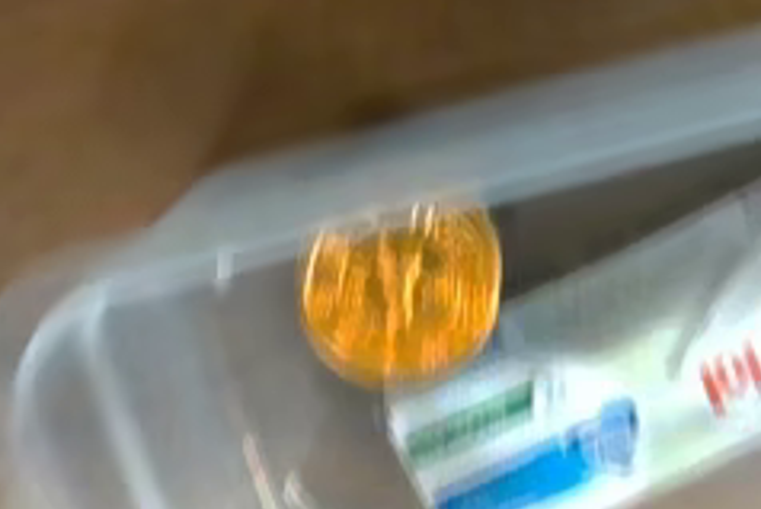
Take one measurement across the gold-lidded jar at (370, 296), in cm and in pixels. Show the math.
Actual size ≈ 3.9 cm
Edge pixels: (302, 296), (497, 296)
Apparent size = 497 - 302 = 195 px
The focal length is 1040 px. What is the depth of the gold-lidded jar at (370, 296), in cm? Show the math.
Distance = focal length × actual size / apparent size = 1040 × 3.9 / 195 = 20.8 cm
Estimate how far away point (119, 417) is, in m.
0.270
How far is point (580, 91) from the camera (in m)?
0.254
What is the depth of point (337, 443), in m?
0.276
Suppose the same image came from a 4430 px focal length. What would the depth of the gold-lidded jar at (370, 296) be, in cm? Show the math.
Distance = focal length × actual size / apparent size = 4430 × 3.9 / 195 = 88.6 cm
